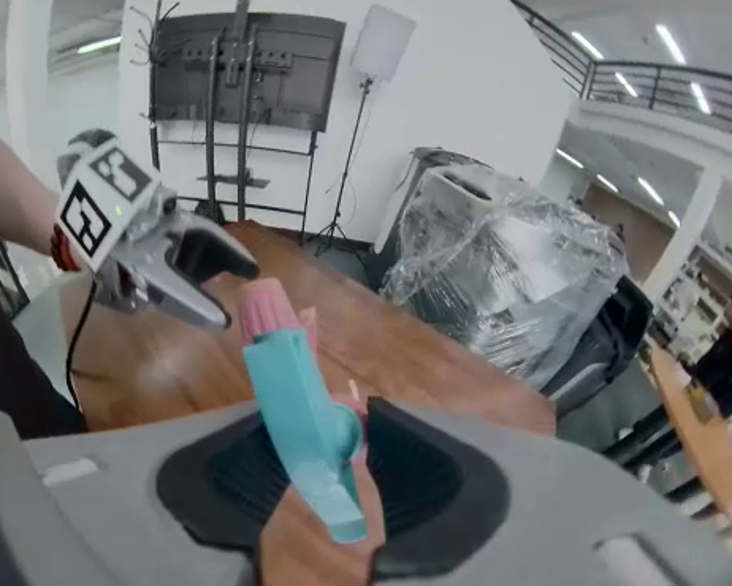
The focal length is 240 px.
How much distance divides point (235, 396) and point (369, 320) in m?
0.293

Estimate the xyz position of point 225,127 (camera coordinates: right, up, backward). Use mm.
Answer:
(-863, 1045, -1153)

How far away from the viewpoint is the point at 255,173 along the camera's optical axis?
140.6cm

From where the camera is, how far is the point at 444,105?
1.352 metres

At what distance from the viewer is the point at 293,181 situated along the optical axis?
59.15 inches

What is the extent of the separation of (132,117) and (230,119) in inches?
40.02

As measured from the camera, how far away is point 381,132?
1.397 metres

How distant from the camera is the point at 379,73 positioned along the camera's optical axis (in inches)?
41.91

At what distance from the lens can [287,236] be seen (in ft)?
5.851

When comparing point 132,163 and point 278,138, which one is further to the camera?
point 278,138

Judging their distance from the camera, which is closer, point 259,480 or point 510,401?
point 259,480

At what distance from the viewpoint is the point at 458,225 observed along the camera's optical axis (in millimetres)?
537

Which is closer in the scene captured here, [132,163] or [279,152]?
[132,163]

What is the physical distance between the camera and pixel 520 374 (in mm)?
736

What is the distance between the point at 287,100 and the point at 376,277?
4.181ft

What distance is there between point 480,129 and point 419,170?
819mm

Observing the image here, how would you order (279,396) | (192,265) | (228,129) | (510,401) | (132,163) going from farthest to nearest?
(228,129) → (510,401) → (192,265) → (132,163) → (279,396)

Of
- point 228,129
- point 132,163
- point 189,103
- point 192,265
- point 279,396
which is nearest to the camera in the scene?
point 279,396

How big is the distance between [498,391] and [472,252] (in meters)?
0.322

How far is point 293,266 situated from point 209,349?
28.9 cm

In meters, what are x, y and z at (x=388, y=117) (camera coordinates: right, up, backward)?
(0.177, 1.135, -1.346)

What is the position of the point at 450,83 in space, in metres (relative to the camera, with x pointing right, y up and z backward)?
(0.615, 1.389, -1.258)

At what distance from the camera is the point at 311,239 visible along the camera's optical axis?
1.848 m
